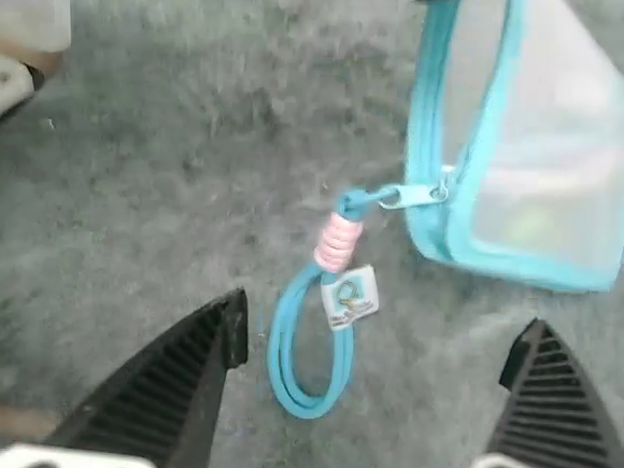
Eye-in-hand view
Which border of the image, left or right, is nearer to the slider located at [414, 195]?
right

For someone standing behind the camera and looking the same way, is the slider located at [414, 195] to their left or right?
right

